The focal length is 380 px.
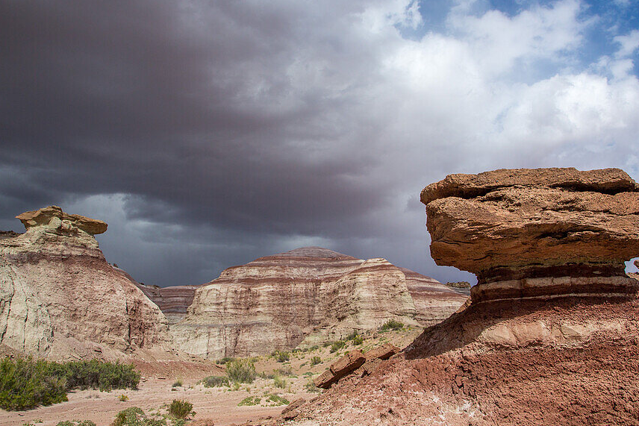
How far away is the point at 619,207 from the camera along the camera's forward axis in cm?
603

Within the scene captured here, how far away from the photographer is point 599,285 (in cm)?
596

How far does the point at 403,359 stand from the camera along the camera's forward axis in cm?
705

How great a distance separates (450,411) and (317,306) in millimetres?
38937

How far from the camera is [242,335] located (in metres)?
37.9

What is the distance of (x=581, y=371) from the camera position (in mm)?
5255

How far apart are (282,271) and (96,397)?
3377cm

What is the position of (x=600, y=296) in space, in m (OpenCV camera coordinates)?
(4.17, 1.25, 5.85)

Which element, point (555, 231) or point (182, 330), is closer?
point (555, 231)

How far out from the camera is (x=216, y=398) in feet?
49.7

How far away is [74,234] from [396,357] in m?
24.9

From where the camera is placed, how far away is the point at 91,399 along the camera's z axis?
13.8 meters

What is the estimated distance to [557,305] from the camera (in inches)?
230

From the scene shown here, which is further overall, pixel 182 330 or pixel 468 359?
pixel 182 330

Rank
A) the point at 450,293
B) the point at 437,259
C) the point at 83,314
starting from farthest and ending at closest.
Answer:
the point at 450,293 > the point at 83,314 > the point at 437,259

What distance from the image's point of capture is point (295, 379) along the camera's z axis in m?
20.2

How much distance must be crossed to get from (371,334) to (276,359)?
8050 mm

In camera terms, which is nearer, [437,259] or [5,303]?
[437,259]

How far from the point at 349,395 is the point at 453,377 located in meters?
1.76

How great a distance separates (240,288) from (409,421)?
1555 inches

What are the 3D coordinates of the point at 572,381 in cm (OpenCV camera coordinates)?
(334, 223, 520)

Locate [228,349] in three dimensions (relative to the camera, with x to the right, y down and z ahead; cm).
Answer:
(-867, 1302, 3665)

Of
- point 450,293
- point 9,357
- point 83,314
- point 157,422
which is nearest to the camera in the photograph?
point 157,422
